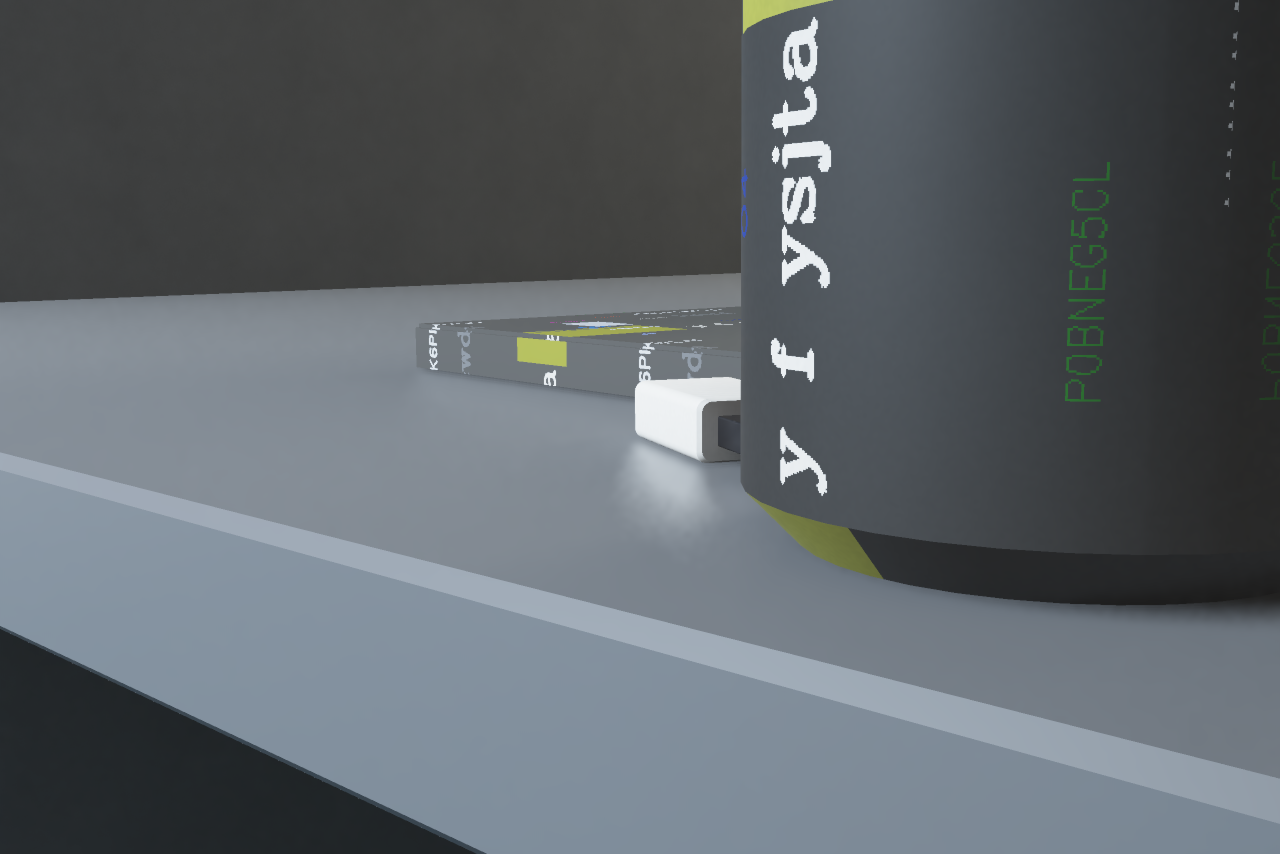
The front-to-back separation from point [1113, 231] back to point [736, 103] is one hundred two centimetres.
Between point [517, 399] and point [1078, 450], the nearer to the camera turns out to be point [1078, 450].
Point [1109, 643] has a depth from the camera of eleven centimetres.
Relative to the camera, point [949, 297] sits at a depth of twelve centimetres.
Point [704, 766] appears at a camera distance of eleven centimetres.
